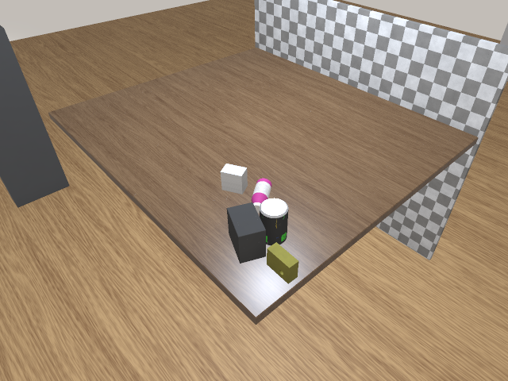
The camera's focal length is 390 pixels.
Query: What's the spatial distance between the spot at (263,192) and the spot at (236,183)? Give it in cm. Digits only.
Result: 9.7
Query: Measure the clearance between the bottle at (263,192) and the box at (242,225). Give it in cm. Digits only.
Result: 5.3
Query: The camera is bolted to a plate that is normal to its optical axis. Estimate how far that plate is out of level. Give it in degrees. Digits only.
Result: 50
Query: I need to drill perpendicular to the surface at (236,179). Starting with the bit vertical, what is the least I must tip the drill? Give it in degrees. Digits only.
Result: 89
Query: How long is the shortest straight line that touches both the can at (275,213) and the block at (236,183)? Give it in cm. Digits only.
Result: 16.2
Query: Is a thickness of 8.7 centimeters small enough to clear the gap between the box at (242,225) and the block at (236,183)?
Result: Yes
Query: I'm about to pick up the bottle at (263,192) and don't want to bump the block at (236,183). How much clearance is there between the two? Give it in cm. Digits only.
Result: 3.4
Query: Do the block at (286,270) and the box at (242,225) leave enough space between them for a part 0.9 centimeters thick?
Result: Yes
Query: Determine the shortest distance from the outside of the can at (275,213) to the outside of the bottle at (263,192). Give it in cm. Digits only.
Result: 5.0
